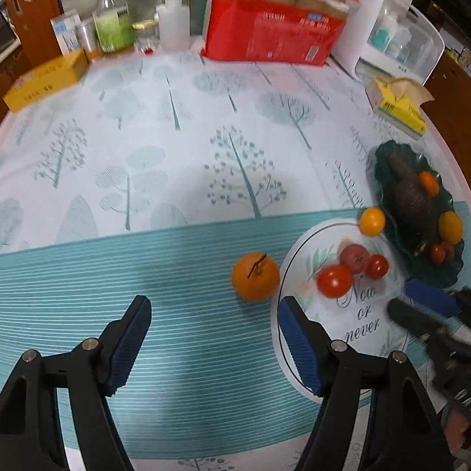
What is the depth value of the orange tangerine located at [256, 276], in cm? about 16.6 cm
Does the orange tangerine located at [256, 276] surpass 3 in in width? no
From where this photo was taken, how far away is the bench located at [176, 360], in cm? about 17.3 cm
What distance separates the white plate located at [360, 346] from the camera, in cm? about 17.9 cm
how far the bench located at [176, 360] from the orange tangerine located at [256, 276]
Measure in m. about 0.099 m
